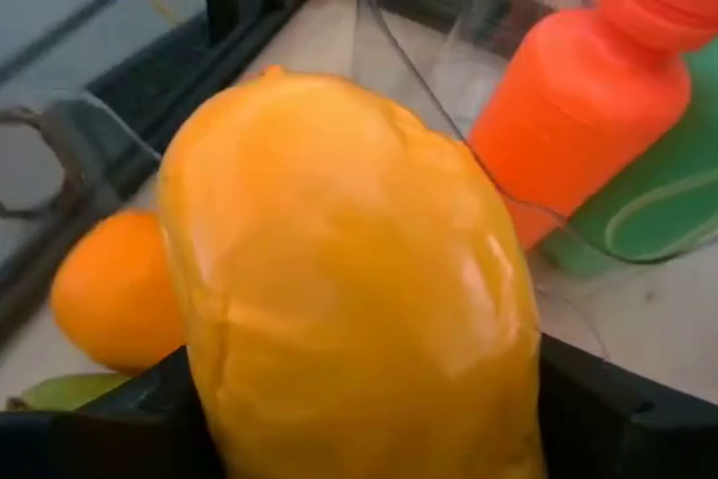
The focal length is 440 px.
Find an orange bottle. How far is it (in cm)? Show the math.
Pixel: (590, 96)
Opposite edges: (526, 35), (673, 124)
Apparent size = √((673 − 526)² + (124 − 35)²) = 172 px
True size ≈ 6.8 cm
Depth = focal length × true size ÷ apparent size = 440 × 6.8 ÷ 172 = 17.4 cm
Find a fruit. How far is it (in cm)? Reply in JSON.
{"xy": [114, 304], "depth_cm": 14.3}
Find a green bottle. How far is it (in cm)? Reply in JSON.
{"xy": [680, 194], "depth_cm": 20.1}
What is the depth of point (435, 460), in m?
0.067
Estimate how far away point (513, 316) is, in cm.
7.1
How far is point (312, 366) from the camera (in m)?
0.064
